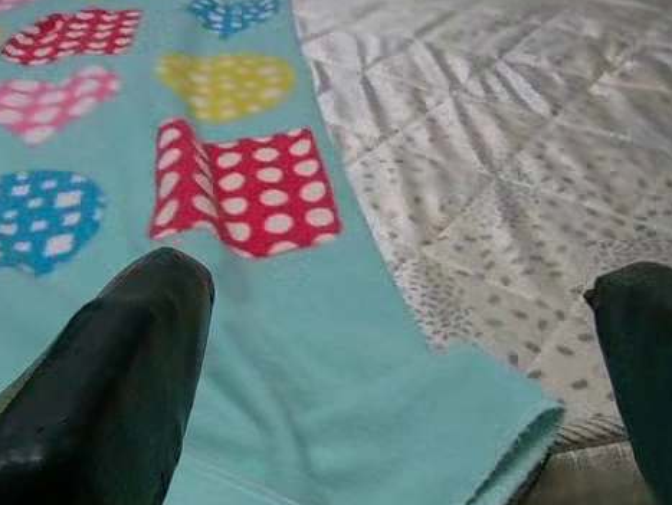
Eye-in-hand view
Prompt: For the point at (209, 281) and the point at (573, 269), whose distance to the camera is larger?
Response: The point at (573, 269) is farther.

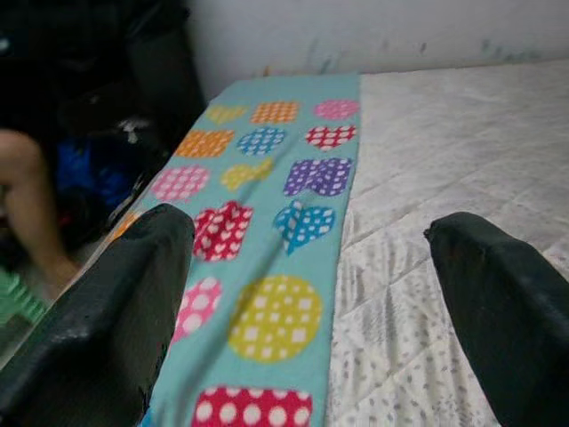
Prompt: For the point at (347, 366) and the point at (546, 88), whose distance to the camera is larger?
Response: The point at (546, 88) is farther.

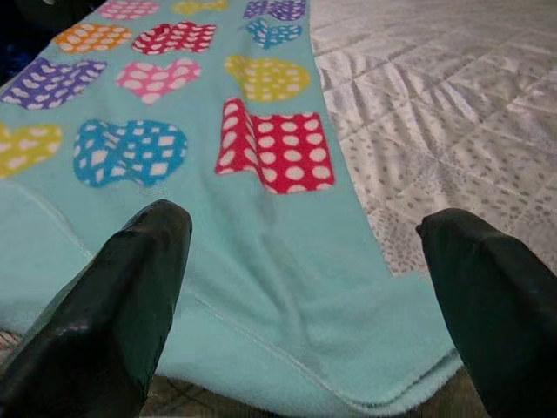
Prompt: For the point at (157, 87) and the point at (340, 39), whose distance to the camera is larger?
Response: The point at (340, 39) is farther.

